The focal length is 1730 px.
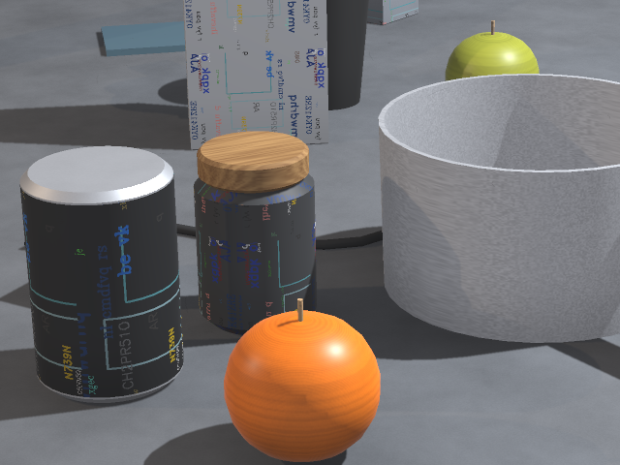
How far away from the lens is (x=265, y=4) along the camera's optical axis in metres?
1.16

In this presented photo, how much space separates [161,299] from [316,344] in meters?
0.11

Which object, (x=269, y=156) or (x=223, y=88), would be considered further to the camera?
(x=223, y=88)

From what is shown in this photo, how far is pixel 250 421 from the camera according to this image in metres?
0.76

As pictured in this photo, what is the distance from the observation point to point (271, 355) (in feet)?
2.49

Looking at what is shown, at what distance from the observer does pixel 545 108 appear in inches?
40.18

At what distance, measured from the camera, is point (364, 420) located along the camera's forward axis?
77.1 centimetres

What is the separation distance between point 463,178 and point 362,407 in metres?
0.16

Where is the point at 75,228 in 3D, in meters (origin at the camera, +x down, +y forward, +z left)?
(-0.002, 0.809, 0.110)

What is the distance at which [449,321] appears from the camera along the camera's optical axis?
91.3 cm

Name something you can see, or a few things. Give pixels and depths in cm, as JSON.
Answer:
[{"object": "can", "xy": [103, 272], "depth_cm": 81.7}]

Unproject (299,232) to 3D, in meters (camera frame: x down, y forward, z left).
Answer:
(0.000, 0.897, 0.005)

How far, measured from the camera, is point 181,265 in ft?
3.29

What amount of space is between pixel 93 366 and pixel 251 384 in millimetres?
109

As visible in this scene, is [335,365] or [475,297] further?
[475,297]

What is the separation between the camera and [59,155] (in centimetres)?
85.5

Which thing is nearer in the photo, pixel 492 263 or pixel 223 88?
pixel 492 263

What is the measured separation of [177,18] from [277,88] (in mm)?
362
